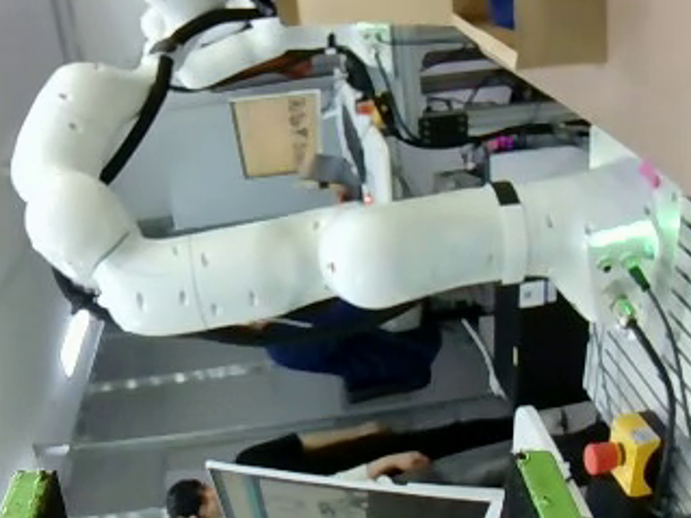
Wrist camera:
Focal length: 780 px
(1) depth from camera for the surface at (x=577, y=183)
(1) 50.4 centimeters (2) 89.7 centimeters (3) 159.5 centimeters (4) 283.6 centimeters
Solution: (2)
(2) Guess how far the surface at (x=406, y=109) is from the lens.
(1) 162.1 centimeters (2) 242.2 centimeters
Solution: (2)
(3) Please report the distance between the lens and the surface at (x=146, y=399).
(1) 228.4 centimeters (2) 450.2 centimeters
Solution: (2)
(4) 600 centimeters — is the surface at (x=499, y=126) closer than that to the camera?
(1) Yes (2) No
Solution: (1)
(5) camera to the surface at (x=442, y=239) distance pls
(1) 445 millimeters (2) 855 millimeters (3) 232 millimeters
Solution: (2)
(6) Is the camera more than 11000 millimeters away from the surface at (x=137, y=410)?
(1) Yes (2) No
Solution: (2)
